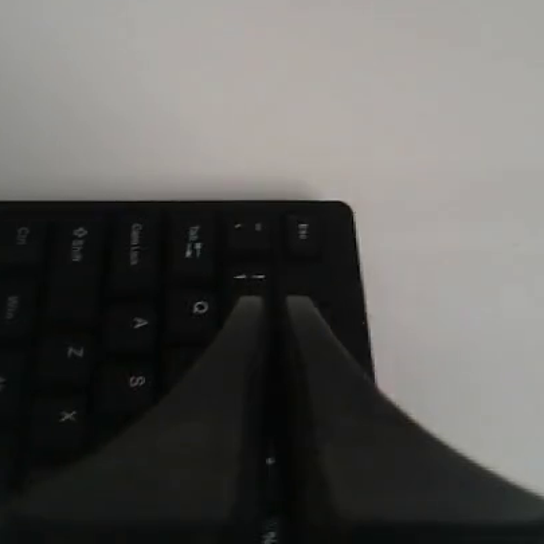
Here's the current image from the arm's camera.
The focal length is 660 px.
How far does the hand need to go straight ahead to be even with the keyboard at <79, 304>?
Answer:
0.086m
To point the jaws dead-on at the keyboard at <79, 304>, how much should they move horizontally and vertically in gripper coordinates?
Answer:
left: 0.060m, down: 0.033m
